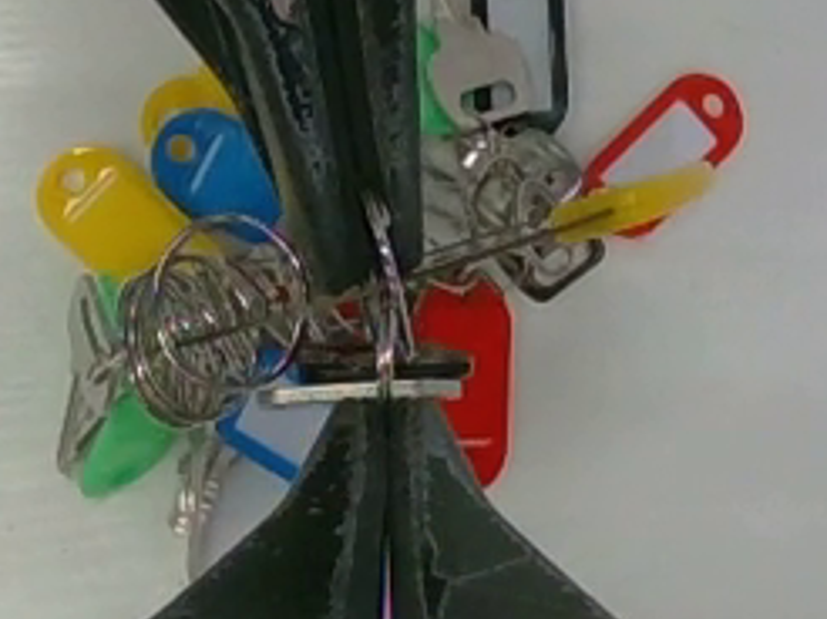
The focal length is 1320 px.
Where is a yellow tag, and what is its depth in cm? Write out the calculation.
Location: (95, 200)
Edges: (69, 246), (143, 172)
Size in pixels = √((143 - 69)² + (246 - 172)²) = 105 px
Physical size ≈ 2.2 cm
Depth = focal length × physical size / size in pixels = 1320 × 2.2 / 105 = 27.7 cm
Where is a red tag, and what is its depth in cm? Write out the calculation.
Location: (468, 321)
Edges: (457, 295), (494, 480)
Size in pixels = √((494 - 457)² + (480 - 295)²) = 189 px
Physical size ≈ 4.2 cm
Depth = focal length × physical size / size in pixels = 1320 × 4.2 / 189 = 29.3 cm
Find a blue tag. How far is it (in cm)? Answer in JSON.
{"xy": [210, 169], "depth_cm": 27.6}
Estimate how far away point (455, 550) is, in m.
0.10
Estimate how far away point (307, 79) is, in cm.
13.9
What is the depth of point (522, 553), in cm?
9.8
